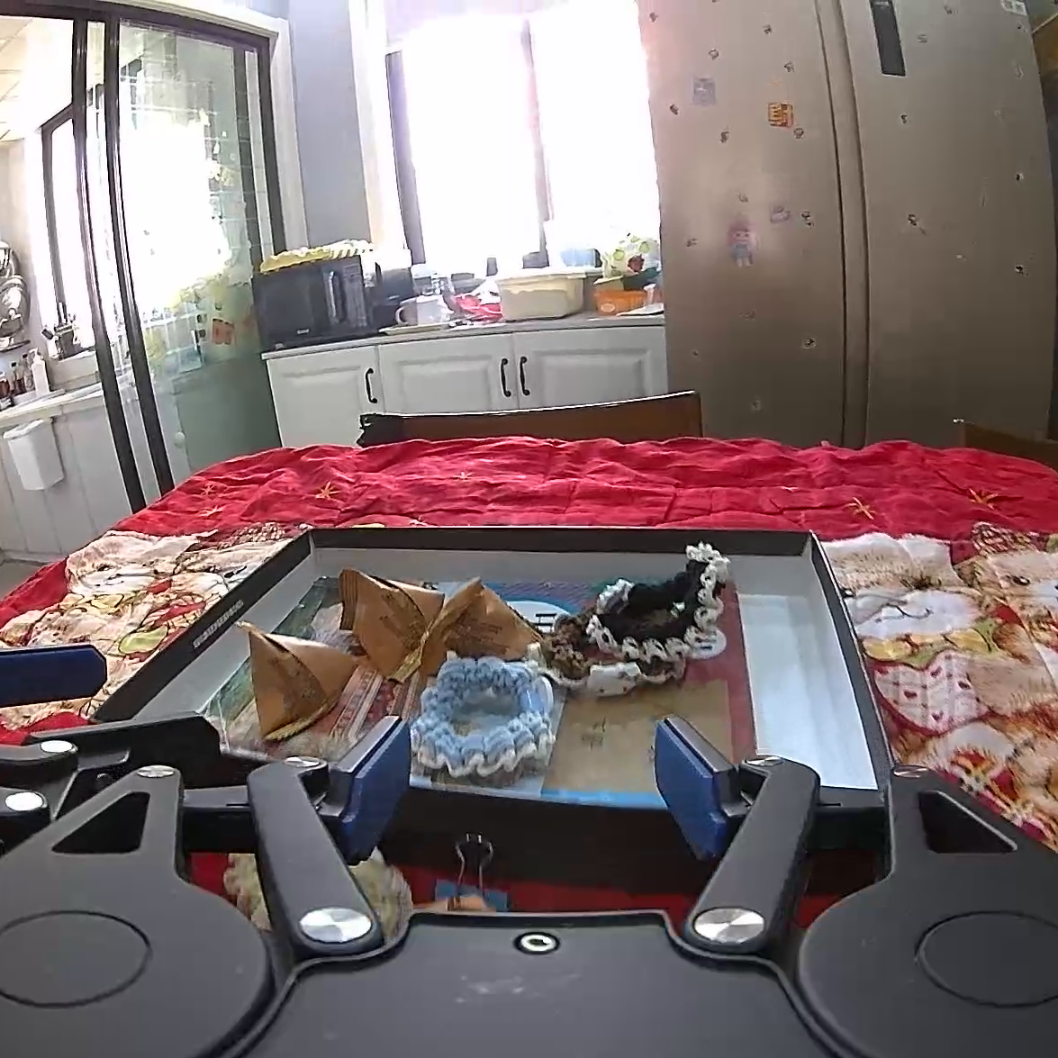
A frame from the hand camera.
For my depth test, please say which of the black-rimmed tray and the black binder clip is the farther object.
My answer is the black-rimmed tray.
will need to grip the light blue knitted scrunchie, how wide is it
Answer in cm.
roughly 5.6cm
